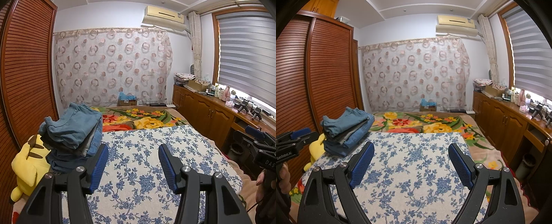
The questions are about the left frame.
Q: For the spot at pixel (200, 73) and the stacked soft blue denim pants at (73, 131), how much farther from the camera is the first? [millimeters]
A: roughly 1653 mm
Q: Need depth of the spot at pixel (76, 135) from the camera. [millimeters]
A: roughly 267 mm
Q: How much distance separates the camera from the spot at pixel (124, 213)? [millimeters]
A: roughly 195 mm
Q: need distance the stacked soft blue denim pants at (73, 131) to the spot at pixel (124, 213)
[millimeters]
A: roughly 251 mm
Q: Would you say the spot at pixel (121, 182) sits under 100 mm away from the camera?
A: no
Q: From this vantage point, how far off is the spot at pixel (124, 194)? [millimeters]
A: roughly 247 mm
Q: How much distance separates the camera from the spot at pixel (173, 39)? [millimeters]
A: roughly 1929 mm
